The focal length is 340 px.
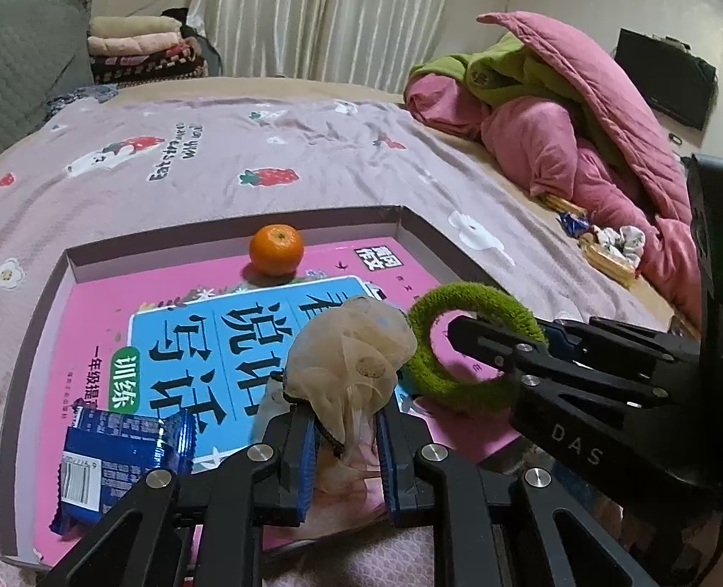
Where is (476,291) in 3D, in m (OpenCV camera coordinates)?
(0.058, -0.001, 0.163)

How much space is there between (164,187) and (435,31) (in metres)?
3.03

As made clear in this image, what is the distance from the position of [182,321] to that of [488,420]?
19.0cm

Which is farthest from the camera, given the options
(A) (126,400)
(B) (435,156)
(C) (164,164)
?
(B) (435,156)

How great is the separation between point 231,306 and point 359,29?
2.80m

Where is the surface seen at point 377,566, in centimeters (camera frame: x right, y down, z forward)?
(0.8, 11.2, 10.5)

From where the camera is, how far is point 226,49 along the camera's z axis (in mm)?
1857

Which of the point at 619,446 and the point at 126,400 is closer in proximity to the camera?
the point at 619,446

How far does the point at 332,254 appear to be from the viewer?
0.891 ft

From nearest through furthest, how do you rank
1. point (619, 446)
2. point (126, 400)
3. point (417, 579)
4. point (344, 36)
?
point (619, 446) → point (417, 579) → point (126, 400) → point (344, 36)

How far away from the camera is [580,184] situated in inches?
19.68

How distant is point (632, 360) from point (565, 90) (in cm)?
71.7

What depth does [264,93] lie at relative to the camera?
2.814 feet

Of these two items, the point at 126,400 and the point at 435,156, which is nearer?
the point at 126,400

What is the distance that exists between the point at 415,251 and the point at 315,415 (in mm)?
217

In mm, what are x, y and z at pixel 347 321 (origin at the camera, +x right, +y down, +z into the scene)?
(-4, 8, 98)

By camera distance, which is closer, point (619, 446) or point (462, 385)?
point (619, 446)

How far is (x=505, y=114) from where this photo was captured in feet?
2.00

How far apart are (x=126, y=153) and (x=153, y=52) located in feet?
4.53

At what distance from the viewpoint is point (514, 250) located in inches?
13.88

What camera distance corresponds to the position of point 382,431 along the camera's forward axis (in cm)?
8.8

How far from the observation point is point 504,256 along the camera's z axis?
12.31 inches

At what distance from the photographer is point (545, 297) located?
0.29 meters
